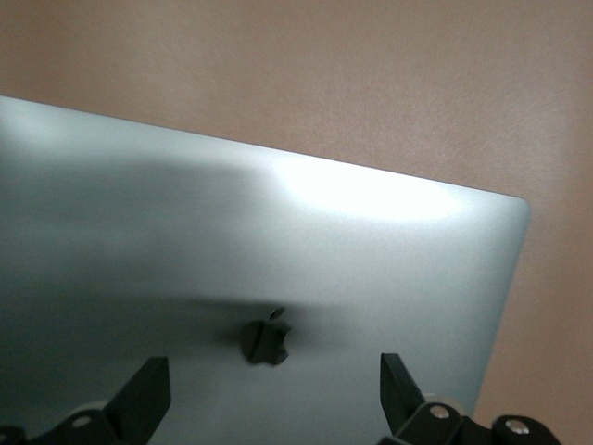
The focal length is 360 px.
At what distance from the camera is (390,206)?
0.210 m

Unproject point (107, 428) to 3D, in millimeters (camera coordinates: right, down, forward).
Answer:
(-54, 57, 99)

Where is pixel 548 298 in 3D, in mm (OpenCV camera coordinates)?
(173, 50, 247)

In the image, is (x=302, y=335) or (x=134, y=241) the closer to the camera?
(x=134, y=241)

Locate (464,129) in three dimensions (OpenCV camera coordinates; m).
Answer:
(0.099, -0.058, 0.215)

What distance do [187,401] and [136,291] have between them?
74 millimetres

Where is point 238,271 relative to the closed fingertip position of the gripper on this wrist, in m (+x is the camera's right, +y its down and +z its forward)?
(-0.024, -0.037, 0.037)

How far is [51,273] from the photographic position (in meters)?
0.186

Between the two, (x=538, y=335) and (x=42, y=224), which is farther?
(x=538, y=335)

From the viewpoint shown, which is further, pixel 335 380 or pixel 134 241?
pixel 335 380

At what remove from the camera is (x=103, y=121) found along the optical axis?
177mm

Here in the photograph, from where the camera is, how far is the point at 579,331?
25.6cm

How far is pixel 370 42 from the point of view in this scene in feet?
0.646

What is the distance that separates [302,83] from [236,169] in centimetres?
5.9

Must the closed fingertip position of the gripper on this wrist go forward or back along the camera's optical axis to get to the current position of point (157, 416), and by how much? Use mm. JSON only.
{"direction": "back", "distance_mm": 27}

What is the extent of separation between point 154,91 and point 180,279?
0.100m

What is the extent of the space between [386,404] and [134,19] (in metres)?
0.211

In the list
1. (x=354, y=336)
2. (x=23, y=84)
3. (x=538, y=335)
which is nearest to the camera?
(x=23, y=84)

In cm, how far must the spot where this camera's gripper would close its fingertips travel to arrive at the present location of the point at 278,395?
7.0

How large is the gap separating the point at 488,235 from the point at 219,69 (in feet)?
0.612

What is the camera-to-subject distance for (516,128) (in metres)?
0.220

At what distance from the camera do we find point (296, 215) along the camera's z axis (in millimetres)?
201

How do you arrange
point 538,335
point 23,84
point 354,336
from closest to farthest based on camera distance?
1. point 23,84
2. point 354,336
3. point 538,335

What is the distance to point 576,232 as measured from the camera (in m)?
0.241

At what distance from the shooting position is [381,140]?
20.8 cm

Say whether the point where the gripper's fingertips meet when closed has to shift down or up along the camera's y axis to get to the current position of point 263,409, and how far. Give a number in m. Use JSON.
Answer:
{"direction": "down", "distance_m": 0.051}

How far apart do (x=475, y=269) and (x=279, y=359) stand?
13.5cm
